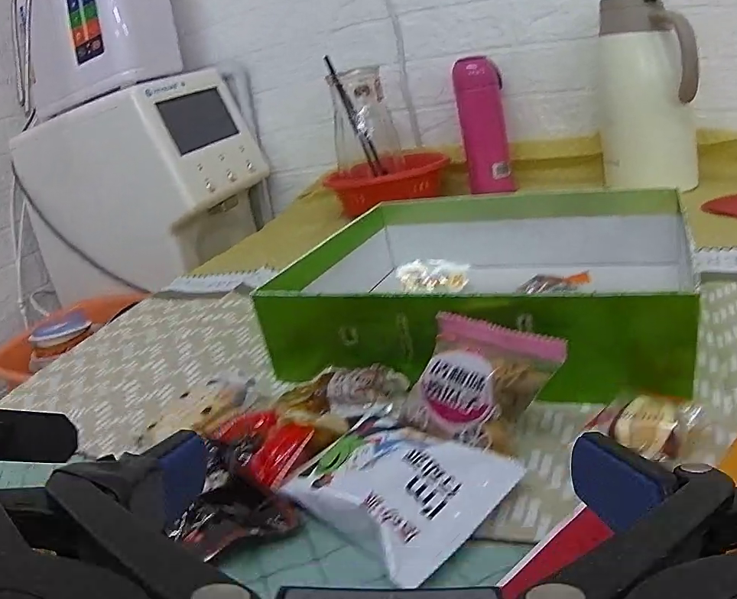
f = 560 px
What's nearer the camera in this picture, the spot at pixel (656, 140) or the spot at pixel (1, 348)?
The spot at pixel (656, 140) sits closer.

Depth comparison between the spot at pixel (147, 101) and the spot at pixel (491, 215): which is farther?
The spot at pixel (147, 101) is farther.

Tell me if the spot at pixel (401, 122) is nearer to the camera than 0.5 m. Answer yes or no.
No

Compute the depth of the spot at pixel (176, 460) in camera coordinates. A rough figure will do.
The depth is 0.12 m.

I want to know how far the spot at pixel (564, 447) is from the camera. A rough figure will do.
About 0.27 m from the camera.

